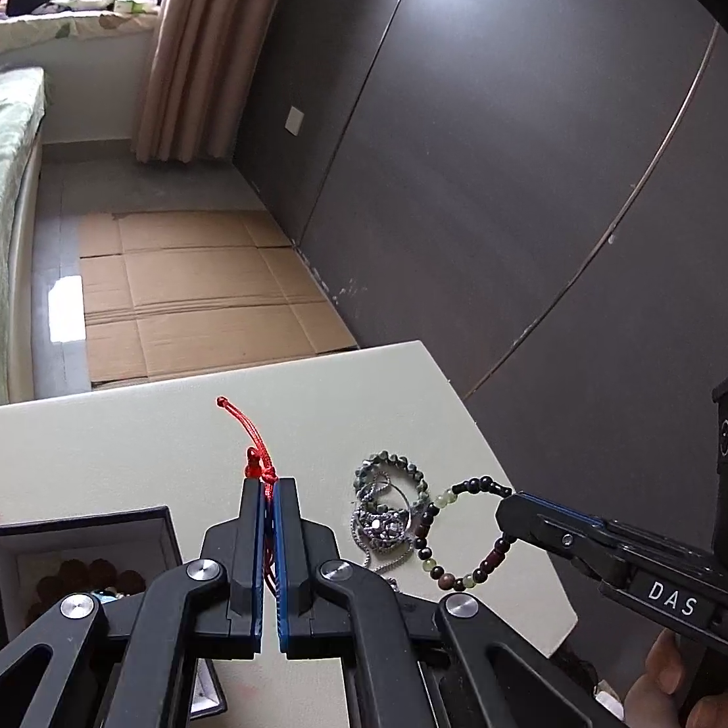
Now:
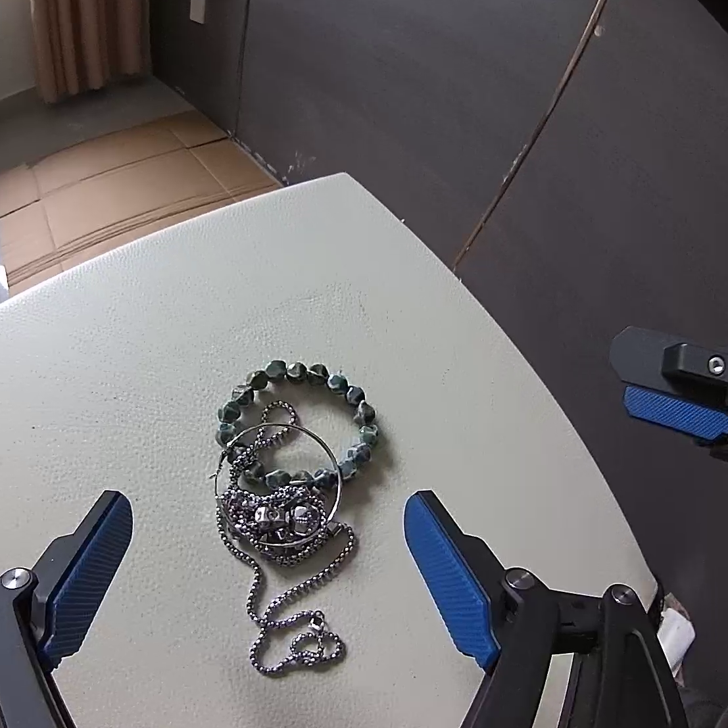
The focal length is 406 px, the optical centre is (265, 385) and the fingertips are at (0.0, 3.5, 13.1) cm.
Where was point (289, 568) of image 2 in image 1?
[383, 554]
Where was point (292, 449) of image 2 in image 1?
[388, 496]
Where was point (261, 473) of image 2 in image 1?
[375, 505]
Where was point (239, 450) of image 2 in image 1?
[366, 491]
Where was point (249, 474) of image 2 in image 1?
[369, 504]
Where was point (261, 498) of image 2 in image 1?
[375, 516]
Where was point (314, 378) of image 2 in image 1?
[401, 463]
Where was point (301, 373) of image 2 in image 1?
[395, 460]
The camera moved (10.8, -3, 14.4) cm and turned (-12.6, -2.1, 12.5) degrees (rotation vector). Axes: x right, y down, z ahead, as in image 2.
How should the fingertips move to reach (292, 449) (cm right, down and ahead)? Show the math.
In image 1: (388, 496)
Lens distortion: too large to triangulate
Depth by eye ≈ 16.9 cm
Right of the camera = (x - centre x) * depth / focal length = (292 - 265) * 16.9 / 406 = 1.1 cm
Down from the camera = (y - centre y) * depth / focal length = (449 - 385) * 16.9 / 406 = 2.7 cm
Offset = (right, down, depth) - fingertips = (1.1, 2.7, 16.9) - (0.0, 3.5, 13.1) = (1.1, -0.8, 3.8) cm
Between the fingers? no
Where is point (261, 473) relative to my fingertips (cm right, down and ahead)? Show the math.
In image 1: (375, 505)
Lens distortion: too large to triangulate
Depth by eye ≈ 15.7 cm
Right of the camera = (x - centre x) * depth / focal length = (261 - 265) * 15.7 / 406 = -0.2 cm
Down from the camera = (y - centre y) * depth / focal length = (473 - 385) * 15.7 / 406 = 3.4 cm
Offset = (right, down, depth) - fingertips = (-0.2, 3.4, 15.7) - (0.0, 3.5, 13.1) = (-0.2, -0.1, 2.6) cm
Between the fingers? no
